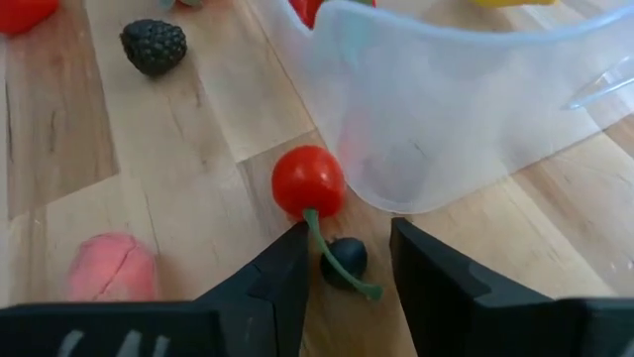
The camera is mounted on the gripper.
**Question:** If a robot that mixes up left and right were told to grab the one on the right in this view, which of the small dark berry @ column 345, row 255 or the blackberry would it grab?
**Answer:** The blackberry.

**Question:** If the robot clears objects from right to left in the image, which does it pick first, the small dark berry @ column 345, row 255 or the pink candy-like berry @ column 112, row 268?
**Answer:** The small dark berry.

**Question:** Reading the image line by line, starting at the top like a page of text, which of the pink candy-like berry @ column 112, row 268 or the blackberry comes earlier?
**Answer:** The blackberry.

**Question:** Would the horizontal pixel coordinate of the centre be larger than that of the blackberry?
**Answer:** Yes.

